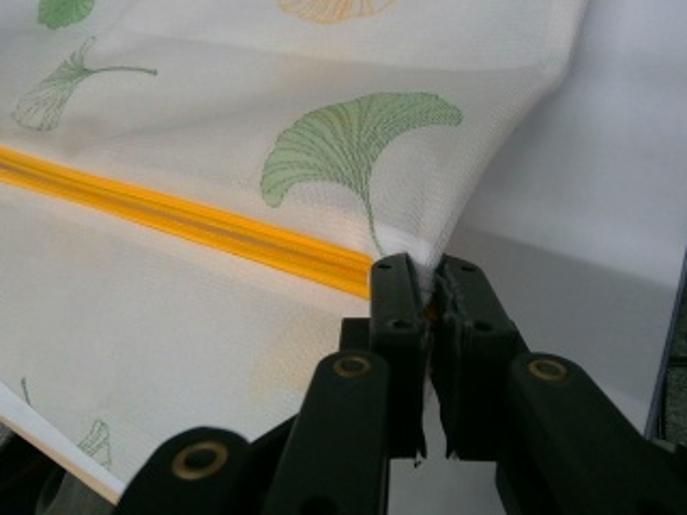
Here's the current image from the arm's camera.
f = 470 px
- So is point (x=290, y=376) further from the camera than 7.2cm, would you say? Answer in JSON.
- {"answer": true}
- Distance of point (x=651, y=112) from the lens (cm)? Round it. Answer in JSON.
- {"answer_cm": 12}
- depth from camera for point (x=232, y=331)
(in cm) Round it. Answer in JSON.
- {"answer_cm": 15}
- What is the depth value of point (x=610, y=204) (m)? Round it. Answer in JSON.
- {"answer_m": 0.12}
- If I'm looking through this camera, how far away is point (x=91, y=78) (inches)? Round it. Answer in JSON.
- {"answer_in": 8}
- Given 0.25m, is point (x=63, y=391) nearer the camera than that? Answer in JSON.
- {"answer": true}
